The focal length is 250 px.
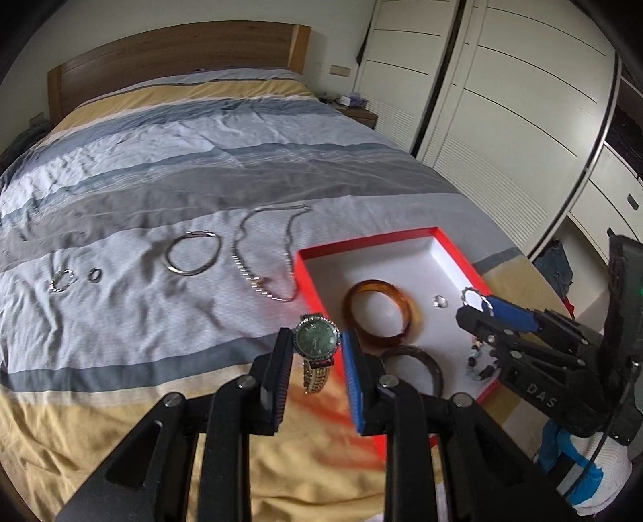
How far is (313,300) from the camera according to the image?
8.24 inches

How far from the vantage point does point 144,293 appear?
205 mm

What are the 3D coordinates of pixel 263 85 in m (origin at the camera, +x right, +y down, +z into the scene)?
(-0.287, -0.962, 0.996)

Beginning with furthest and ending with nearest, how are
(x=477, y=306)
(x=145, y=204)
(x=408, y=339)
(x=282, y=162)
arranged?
(x=282, y=162) > (x=145, y=204) > (x=408, y=339) > (x=477, y=306)

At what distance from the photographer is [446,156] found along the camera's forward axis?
44.50 inches

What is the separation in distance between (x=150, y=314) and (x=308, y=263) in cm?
16.7

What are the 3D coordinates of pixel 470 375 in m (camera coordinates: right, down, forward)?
(0.162, 0.112, 0.210)

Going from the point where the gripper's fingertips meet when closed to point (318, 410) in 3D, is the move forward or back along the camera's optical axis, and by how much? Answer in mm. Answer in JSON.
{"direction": "forward", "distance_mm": 40}

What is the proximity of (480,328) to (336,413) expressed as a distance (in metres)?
0.13

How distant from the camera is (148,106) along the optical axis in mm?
724

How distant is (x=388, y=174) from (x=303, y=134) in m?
0.27

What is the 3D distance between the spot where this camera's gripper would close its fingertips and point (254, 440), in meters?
0.10

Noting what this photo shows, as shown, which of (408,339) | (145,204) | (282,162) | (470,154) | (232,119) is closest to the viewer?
(408,339)

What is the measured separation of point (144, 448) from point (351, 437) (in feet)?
0.53

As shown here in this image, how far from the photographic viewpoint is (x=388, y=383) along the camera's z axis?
7.4 cm

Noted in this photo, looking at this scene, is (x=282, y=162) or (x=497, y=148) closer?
(x=282, y=162)

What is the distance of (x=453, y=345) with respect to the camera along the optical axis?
234mm

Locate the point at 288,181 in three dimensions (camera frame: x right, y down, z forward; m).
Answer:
(-0.049, -0.143, 0.377)

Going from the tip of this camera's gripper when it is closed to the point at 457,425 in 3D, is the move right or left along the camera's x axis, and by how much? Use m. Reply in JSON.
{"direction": "right", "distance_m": 0.040}

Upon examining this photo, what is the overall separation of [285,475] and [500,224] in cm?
126.3

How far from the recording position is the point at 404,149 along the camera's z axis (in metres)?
1.38

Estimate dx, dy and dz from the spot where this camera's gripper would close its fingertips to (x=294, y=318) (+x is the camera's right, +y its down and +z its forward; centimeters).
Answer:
(-2.2, 0.9, 9.2)

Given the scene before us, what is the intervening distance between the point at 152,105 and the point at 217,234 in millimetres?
1051

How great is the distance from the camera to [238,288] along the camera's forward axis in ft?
0.76

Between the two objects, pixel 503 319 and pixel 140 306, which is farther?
pixel 140 306

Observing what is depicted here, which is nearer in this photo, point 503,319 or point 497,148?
point 503,319

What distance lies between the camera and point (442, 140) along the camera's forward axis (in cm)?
112.1
